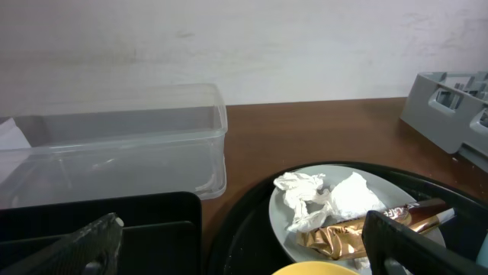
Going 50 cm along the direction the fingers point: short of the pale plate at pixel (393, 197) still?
no

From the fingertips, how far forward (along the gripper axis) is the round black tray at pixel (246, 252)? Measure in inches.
4.6 in.

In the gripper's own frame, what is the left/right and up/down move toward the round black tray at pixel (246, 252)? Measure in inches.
The gripper should go 0.1 in right and 6.2 in down.

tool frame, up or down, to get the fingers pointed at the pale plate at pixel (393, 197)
For pointing at the pale plate at pixel (393, 197), the required vertical shift in the end effector's frame is down.

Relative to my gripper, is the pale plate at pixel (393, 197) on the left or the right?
Pretty sure it's right.

